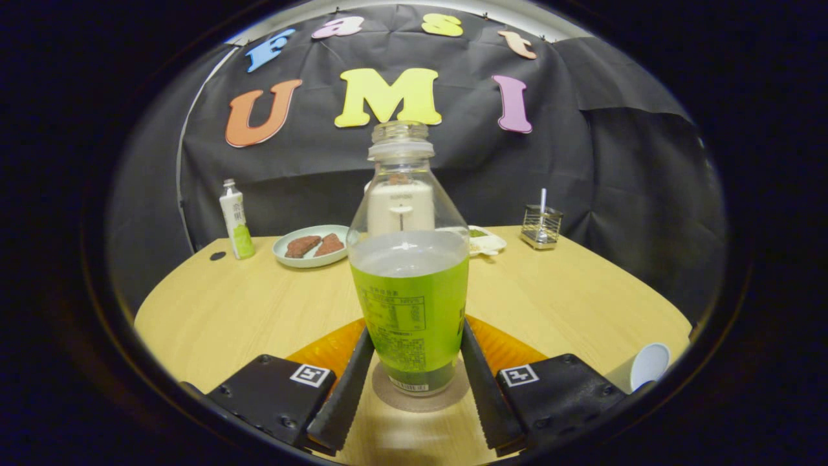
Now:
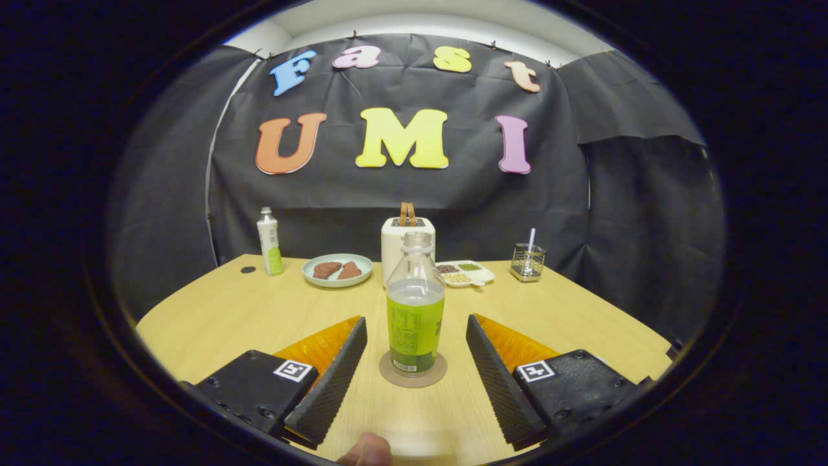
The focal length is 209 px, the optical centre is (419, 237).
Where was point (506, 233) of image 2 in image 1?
[509, 196]
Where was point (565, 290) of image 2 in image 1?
[584, 260]
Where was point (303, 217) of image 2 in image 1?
[277, 189]
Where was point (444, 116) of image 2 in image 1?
[434, 74]
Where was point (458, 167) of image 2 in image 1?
[452, 124]
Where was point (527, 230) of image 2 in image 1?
[536, 191]
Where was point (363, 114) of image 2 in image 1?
[344, 75]
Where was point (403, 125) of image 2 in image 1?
[389, 83]
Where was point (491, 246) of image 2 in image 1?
[494, 210]
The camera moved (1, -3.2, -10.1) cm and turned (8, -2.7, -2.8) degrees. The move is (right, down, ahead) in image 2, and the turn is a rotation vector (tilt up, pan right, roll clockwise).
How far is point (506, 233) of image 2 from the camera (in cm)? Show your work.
Same point in image 1: (509, 196)
Lens distortion: too large to triangulate
Depth ≈ 76.7 cm
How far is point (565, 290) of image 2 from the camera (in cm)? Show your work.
Same point in image 1: (584, 260)
Lens distortion: too large to triangulate
Depth ≈ 44.5 cm
